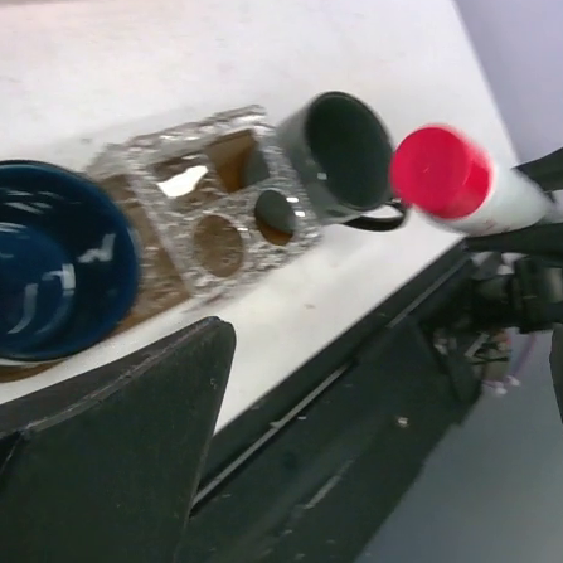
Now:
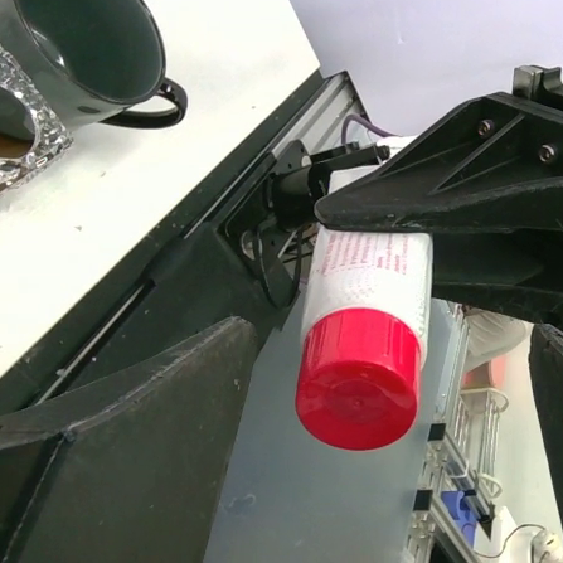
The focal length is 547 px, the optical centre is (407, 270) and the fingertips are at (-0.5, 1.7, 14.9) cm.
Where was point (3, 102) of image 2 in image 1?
[282, 205]
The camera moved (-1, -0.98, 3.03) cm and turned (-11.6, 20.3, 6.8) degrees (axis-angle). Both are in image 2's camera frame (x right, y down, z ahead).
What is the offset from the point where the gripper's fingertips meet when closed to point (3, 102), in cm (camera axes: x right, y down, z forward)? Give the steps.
Same point in image 1: (282, 205)
Lens distortion: too large to triangulate
Depth ≈ 25.6 cm
Right of the camera ≈ -19.2 cm
Down from the camera ≈ -8.0 cm
From the fingertips = (right, down, depth) - fingertips = (-19.2, -8.0, 25.6) - (-0.5, 1.7, 14.9) = (-18.7, -9.7, 10.7) cm
Between the fingers? no
